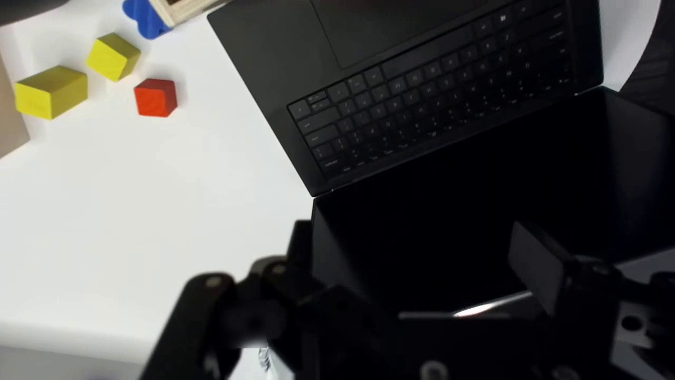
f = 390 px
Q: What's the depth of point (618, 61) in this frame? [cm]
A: 38.9
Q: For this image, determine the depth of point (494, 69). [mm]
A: 385
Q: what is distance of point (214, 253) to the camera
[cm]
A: 51.0
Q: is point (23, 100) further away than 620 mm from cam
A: nope
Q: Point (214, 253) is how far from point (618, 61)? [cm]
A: 50.7
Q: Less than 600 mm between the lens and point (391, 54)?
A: yep
